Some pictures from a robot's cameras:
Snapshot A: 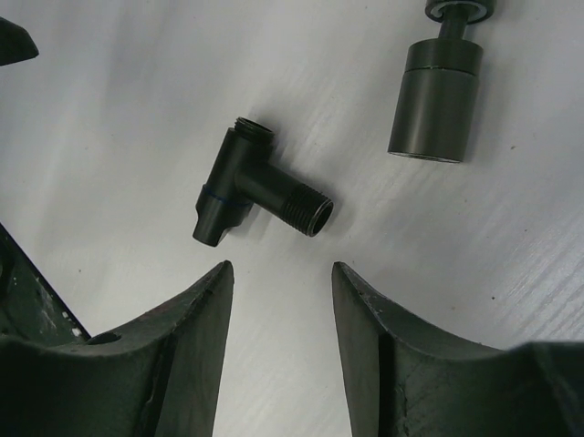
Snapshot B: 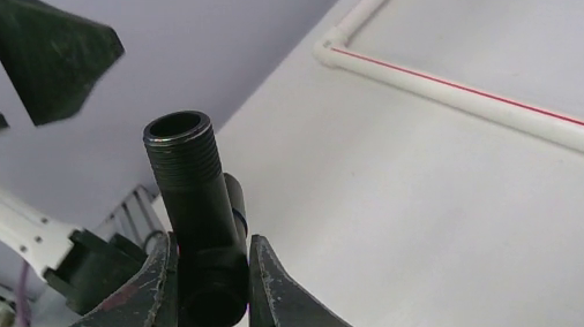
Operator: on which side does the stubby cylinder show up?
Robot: Left.
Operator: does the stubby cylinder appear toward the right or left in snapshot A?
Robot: Right.
